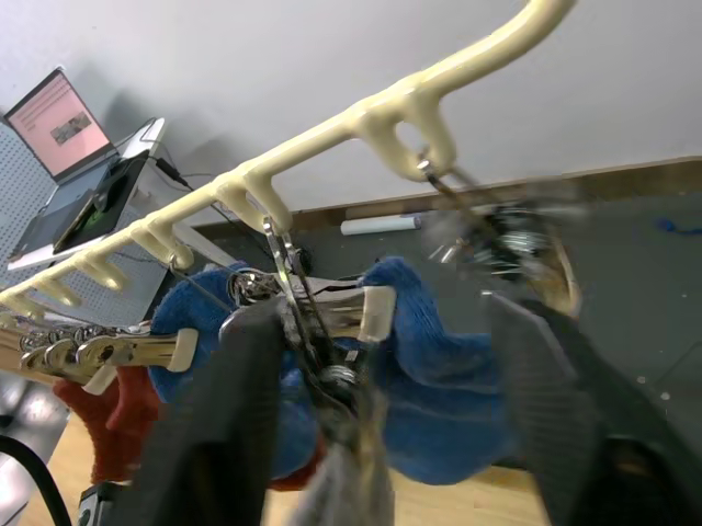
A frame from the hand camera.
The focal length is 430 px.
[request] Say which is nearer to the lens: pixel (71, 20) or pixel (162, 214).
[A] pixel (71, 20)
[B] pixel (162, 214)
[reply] [B] pixel (162, 214)
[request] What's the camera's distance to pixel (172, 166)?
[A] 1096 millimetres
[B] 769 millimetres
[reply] [A] 1096 millimetres
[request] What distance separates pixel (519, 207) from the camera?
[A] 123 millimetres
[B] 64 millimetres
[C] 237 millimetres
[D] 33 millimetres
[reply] [A] 123 millimetres
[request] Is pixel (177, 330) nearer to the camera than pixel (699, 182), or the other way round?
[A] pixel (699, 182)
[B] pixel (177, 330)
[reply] [B] pixel (177, 330)
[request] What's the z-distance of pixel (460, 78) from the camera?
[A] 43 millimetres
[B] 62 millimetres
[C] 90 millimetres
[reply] [C] 90 millimetres
